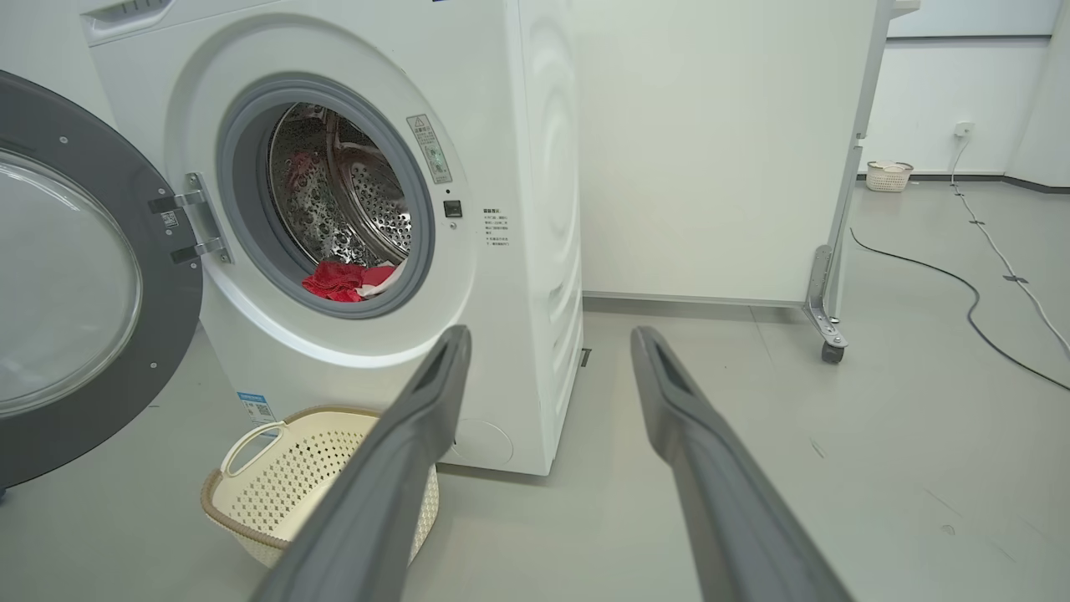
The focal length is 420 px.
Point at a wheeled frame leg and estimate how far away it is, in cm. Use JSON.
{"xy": [833, 345], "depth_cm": 91.0}
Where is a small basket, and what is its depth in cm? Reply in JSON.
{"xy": [262, 498], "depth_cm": 59.6}
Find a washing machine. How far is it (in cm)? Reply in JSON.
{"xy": [257, 168], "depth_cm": 57.7}
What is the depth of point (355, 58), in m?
0.436
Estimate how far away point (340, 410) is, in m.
0.672
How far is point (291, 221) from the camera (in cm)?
64.7
